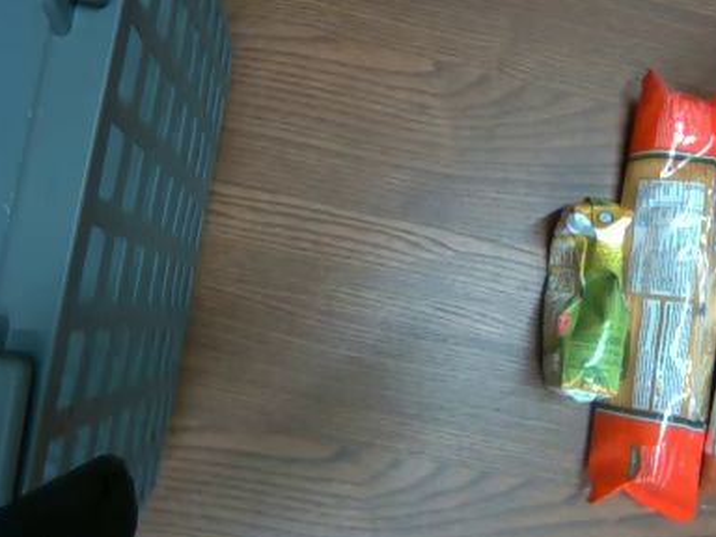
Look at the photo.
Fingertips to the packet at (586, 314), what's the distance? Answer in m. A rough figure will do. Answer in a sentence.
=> From the end effector fingertips to the packet at (586, 314) it is 0.31 metres.
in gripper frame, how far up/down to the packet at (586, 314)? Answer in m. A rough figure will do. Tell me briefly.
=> It's 0.12 metres down in the gripper's frame.
